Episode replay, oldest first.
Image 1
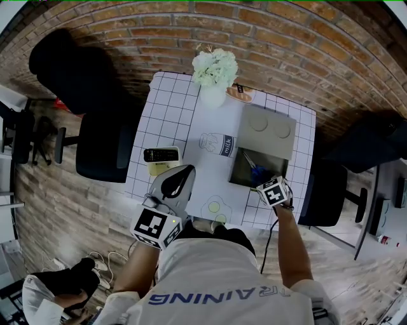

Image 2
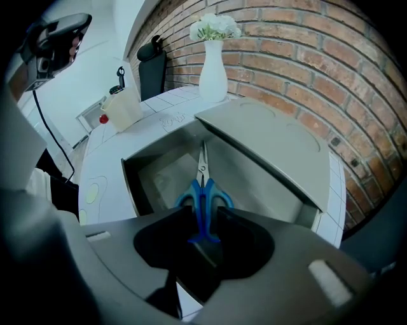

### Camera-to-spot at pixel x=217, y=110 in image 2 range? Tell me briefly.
I'd say 174 mm.

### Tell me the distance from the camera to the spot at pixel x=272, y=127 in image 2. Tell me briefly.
Roughly 138 mm from the viewpoint.

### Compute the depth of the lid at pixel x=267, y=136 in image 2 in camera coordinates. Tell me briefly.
Around 125 mm.

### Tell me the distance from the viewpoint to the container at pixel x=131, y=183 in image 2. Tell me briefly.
About 108 mm.

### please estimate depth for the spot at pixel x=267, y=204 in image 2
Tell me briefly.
About 110 mm from the camera.

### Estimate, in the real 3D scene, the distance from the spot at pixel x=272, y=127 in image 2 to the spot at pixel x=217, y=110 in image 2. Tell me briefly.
About 106 mm.

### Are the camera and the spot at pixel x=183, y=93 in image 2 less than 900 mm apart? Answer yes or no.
yes

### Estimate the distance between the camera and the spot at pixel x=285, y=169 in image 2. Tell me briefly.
About 92 mm from the camera.

